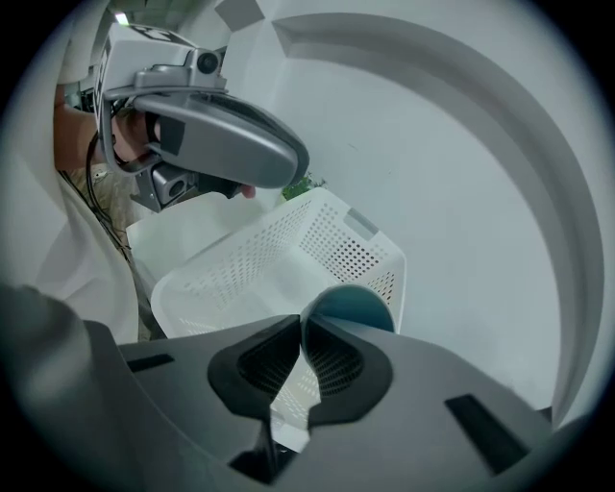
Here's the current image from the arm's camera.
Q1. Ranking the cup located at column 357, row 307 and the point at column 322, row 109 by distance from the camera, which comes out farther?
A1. The point at column 322, row 109.

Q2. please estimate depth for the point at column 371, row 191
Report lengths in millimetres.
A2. About 528mm.

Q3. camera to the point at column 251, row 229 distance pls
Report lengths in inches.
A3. About 7.2in.

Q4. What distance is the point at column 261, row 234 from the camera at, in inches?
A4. About 8.6in.

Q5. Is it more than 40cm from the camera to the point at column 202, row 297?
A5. No.

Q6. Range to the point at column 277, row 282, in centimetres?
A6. About 35.3cm.

